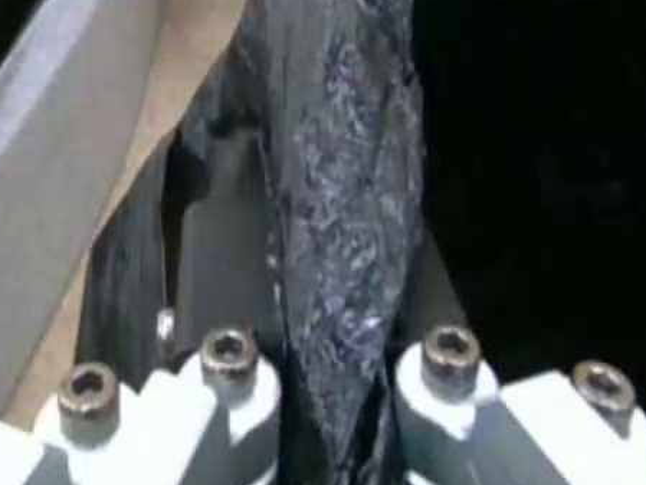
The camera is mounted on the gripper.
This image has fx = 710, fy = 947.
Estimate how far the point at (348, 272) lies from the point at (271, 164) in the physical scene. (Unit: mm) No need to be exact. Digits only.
23
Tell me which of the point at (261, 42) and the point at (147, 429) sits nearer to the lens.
point at (147, 429)
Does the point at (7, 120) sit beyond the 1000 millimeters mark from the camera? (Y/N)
N
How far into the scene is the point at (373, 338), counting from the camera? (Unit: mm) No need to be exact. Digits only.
95
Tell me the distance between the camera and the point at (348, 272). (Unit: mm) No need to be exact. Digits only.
98
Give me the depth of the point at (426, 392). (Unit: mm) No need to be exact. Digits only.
92
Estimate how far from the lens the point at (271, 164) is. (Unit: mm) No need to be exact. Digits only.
114
